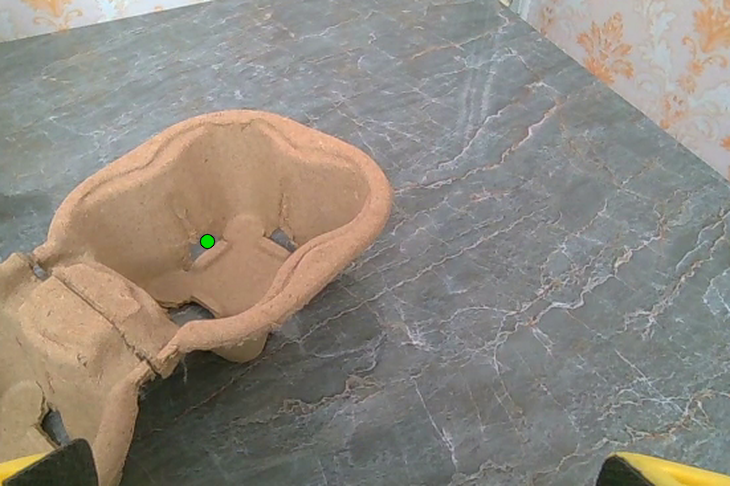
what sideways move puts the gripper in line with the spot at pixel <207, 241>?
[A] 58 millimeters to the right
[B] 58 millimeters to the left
[B] 58 millimeters to the left
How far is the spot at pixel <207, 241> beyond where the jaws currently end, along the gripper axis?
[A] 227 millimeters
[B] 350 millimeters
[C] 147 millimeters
[C] 147 millimeters
